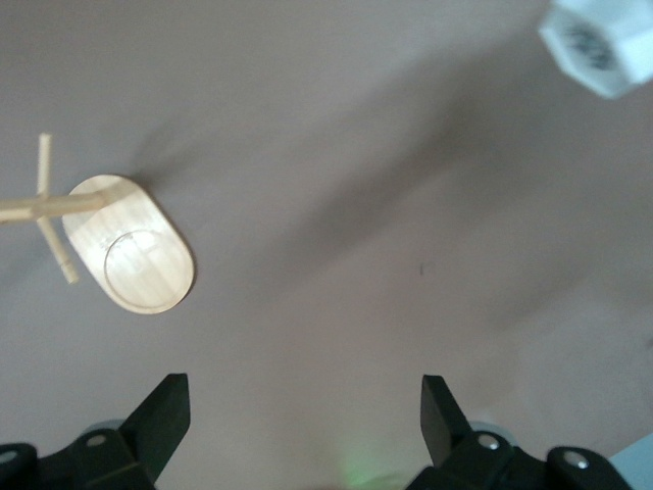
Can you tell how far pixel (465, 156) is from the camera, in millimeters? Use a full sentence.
The z-distance from the camera to pixel (465, 156) is 609 millimeters.
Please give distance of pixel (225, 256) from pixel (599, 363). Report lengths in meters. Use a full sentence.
The 3D distance between pixel (225, 256) and pixel (599, 363) comes to 0.67 meters.
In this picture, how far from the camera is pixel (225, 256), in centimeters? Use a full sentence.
Seen from the camera, pixel (225, 256) lies at a depth of 60 centimeters.
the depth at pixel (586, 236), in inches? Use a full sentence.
Looking through the camera, pixel (586, 236) is about 26 inches away.
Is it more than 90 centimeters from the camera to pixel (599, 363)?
no
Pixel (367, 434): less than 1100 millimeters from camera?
yes
